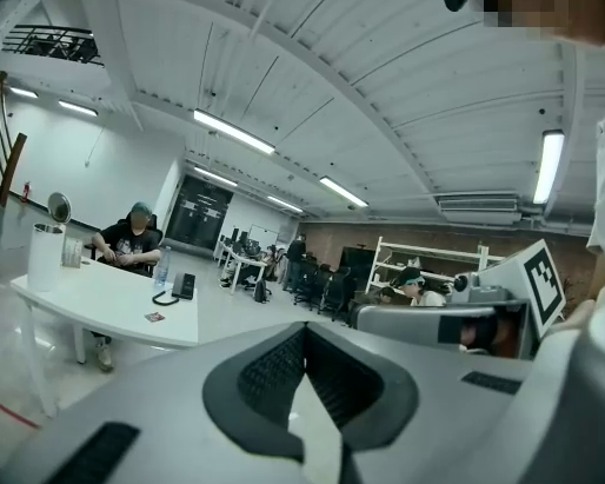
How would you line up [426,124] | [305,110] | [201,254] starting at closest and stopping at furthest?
[426,124] → [305,110] → [201,254]

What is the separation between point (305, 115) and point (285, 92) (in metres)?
0.421

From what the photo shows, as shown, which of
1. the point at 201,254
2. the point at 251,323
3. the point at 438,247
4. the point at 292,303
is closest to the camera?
the point at 251,323

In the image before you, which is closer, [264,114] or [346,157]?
[264,114]

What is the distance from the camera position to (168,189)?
3.744 meters

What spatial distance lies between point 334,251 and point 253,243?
255.3 centimetres

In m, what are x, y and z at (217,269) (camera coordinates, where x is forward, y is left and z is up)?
(4.951, 2.523, -0.810)

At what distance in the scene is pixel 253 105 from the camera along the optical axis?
2012 mm

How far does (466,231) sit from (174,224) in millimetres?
7264

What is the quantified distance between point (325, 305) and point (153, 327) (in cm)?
417.5

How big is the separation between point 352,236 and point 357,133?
318.4 centimetres

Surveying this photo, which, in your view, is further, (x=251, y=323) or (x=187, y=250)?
(x=187, y=250)

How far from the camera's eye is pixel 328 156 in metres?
2.826

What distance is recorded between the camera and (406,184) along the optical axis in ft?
9.422

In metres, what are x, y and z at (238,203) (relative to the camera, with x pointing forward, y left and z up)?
(4.885, 1.849, 1.116)

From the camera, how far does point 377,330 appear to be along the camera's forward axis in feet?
0.367

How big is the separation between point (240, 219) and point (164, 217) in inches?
87.15

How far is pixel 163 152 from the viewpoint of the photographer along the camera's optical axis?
307.8 centimetres

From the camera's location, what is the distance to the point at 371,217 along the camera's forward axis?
458.1cm

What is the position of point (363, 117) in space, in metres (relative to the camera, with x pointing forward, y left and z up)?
(1.551, -0.626, 1.292)

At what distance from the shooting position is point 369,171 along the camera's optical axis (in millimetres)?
2916

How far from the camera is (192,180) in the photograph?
4642 mm

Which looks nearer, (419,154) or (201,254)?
(419,154)
